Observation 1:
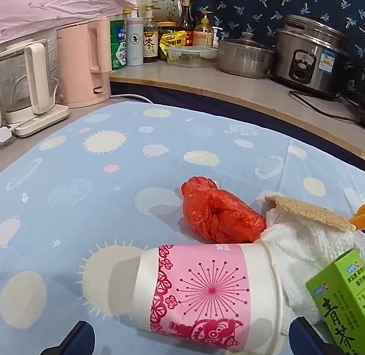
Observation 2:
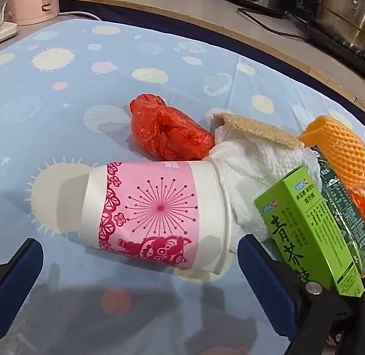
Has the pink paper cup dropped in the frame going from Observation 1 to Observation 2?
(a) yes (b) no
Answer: b
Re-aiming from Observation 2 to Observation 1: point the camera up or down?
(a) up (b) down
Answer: a
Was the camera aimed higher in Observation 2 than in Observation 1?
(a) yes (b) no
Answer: b
